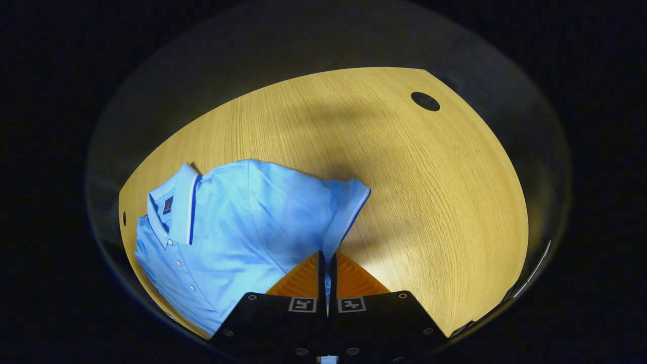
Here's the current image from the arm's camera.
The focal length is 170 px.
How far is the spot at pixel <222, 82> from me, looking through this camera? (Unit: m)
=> Roughly 0.174 meters from the viewpoint.
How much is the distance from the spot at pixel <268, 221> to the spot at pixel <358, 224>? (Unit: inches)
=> Roughly 3.5 inches in a straight line.
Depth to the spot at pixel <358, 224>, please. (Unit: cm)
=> It's about 14.2 centimeters away.
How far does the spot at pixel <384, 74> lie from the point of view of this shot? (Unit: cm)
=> The depth is 21.3 centimeters.
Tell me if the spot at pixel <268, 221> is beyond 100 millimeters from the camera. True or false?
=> true
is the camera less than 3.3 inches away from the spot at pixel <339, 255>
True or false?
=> false
